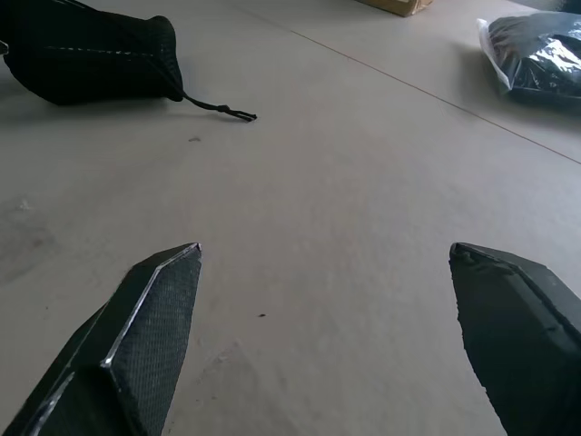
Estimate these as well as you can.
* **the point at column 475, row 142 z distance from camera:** 29.1 cm
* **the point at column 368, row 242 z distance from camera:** 21.0 cm
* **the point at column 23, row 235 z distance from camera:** 19.6 cm
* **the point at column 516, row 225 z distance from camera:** 22.8 cm
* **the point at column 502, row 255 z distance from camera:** 8.3 cm
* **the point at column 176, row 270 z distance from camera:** 8.3 cm
